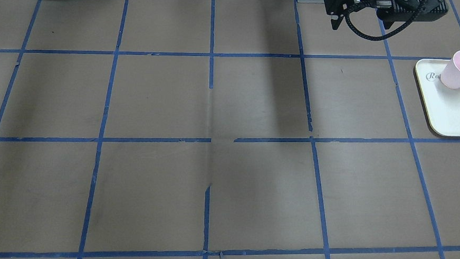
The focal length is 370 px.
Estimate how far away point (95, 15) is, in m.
1.018
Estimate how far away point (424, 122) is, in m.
0.900
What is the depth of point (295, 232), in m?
0.762
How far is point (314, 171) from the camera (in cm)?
82.9
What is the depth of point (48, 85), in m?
0.903
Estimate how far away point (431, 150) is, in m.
0.865
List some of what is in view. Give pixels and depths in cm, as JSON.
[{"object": "cream serving tray", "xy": [459, 112], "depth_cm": 91.5}]
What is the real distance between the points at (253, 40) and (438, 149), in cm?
52.8
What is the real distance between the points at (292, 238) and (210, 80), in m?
0.414
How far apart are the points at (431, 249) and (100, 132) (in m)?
0.759
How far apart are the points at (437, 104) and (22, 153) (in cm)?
99.3
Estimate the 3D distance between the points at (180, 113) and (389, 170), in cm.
50.0
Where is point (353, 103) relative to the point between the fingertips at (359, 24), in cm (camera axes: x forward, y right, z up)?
29.0, 7.9, -15.0
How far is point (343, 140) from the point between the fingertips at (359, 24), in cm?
33.8
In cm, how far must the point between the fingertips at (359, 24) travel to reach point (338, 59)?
36.1
